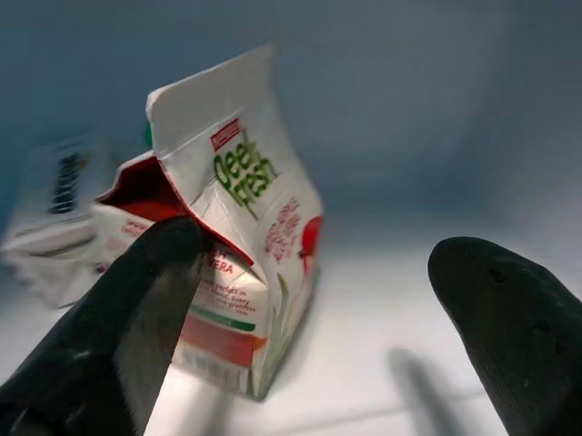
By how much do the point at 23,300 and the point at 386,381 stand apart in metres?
0.174

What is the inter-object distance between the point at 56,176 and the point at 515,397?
0.209 m

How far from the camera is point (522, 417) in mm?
68

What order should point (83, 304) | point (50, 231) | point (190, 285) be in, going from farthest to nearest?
point (50, 231), point (190, 285), point (83, 304)

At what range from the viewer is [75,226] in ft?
0.505

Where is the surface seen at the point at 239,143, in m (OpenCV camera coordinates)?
(-0.015, -0.021, 0.111)

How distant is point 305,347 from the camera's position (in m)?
0.174

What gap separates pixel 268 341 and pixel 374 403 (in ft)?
0.221

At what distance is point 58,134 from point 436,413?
24.1 centimetres

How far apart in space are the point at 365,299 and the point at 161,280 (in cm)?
15.2

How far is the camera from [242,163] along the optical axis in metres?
0.111

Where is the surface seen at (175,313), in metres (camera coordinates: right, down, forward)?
(-0.025, 0.023, 0.082)

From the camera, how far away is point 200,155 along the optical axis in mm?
94

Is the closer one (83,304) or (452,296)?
(83,304)

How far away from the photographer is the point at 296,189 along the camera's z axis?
14.2 cm

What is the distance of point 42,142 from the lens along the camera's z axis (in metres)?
0.208

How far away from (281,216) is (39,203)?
12.0cm

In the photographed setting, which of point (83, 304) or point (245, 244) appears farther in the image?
point (245, 244)

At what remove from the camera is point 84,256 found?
0.503 ft

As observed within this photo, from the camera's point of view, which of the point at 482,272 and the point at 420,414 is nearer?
the point at 482,272

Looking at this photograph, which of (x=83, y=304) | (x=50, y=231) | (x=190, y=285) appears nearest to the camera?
(x=83, y=304)

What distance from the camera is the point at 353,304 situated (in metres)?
0.199

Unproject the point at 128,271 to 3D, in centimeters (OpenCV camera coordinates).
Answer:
(-3.0, 1.1, 6.8)
